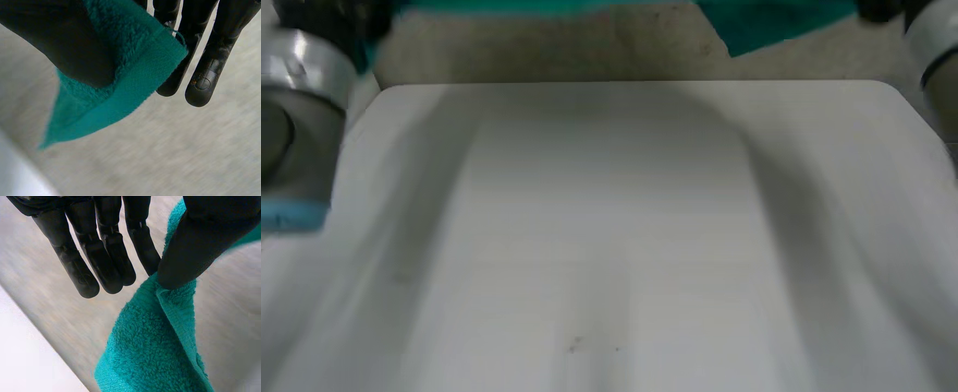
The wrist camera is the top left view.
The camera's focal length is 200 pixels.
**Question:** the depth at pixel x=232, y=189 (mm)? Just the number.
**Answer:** 566

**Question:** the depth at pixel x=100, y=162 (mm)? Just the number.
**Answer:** 600

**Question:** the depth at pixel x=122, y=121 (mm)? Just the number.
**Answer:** 602

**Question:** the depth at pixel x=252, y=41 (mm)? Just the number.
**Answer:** 570

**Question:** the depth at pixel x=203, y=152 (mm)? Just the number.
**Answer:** 578

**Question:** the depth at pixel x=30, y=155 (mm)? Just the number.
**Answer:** 613

